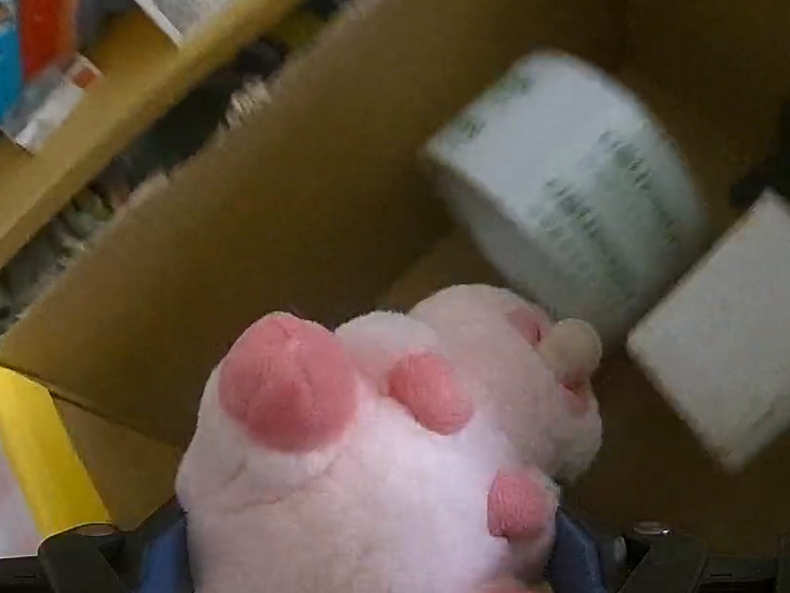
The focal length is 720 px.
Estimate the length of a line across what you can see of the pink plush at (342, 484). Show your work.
Real size ≈ 6.9 cm
Opposite edges: (176, 477), (559, 495)
Apparent size = √((559 − 176)² + (495 − 477)²) = 383 px
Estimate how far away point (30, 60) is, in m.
0.320
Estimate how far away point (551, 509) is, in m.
0.125
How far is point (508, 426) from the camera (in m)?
0.133
